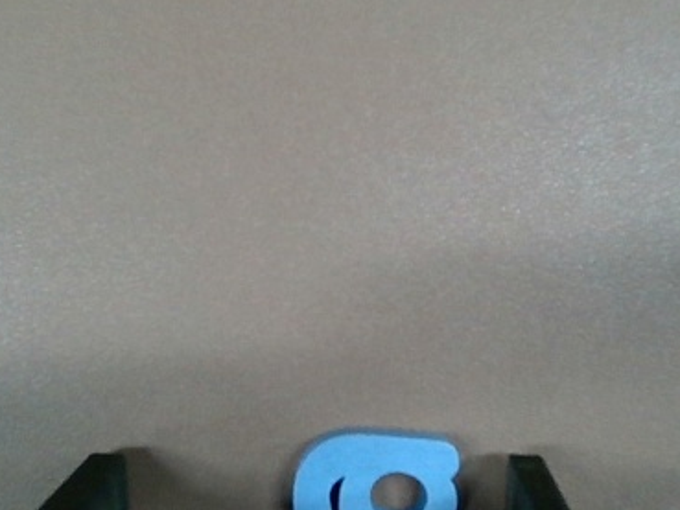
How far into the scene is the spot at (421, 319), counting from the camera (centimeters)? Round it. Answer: 15cm.
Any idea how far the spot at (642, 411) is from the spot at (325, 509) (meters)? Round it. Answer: 0.07m.
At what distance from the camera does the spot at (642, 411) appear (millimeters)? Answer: 154mm.
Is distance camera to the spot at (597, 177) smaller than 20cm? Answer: Yes.
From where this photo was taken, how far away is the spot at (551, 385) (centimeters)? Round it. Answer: 15cm.
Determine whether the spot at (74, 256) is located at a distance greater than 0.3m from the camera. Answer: No.
